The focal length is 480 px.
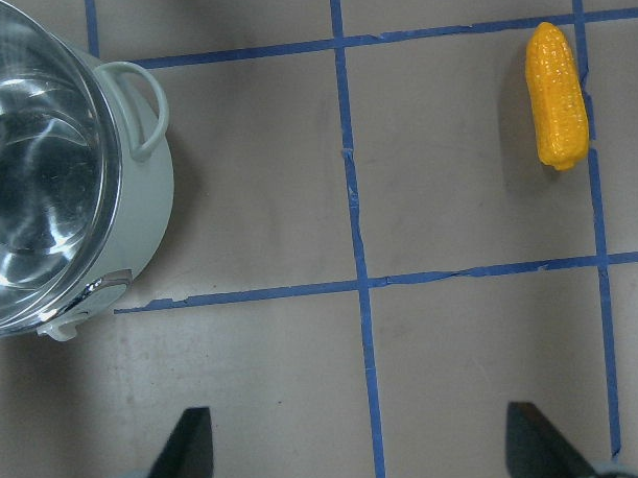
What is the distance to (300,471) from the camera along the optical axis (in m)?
0.483

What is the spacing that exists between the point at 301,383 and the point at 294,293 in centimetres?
9.0

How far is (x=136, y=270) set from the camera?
42.5cm

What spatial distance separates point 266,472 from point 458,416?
0.654 ft

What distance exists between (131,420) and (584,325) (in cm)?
46.1

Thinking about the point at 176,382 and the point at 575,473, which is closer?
the point at 575,473

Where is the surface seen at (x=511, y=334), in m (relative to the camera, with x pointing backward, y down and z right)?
(-0.476, 0.095, 0.190)

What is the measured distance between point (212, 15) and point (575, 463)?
0.484m

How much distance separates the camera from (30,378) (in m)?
0.486

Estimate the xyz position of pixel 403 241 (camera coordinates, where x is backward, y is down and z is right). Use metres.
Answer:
(-0.476, 0.003, 0.084)

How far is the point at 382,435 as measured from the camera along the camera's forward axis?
0.480 m

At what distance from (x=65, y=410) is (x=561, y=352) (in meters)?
0.499

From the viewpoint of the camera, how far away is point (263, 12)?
474mm

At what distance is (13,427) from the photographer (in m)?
0.488

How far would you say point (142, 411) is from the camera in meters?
0.485

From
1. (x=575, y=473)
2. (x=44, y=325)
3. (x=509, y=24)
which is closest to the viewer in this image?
(x=575, y=473)

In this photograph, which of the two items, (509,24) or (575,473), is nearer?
(575,473)

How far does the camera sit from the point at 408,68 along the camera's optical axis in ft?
1.548

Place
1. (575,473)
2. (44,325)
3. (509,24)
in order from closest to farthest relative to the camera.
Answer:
(575,473)
(44,325)
(509,24)

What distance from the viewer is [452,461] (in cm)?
47.9

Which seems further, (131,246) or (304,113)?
(304,113)

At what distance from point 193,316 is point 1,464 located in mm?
249

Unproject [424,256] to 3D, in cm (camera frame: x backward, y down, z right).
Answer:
(-47.6, 1.7, 10.4)
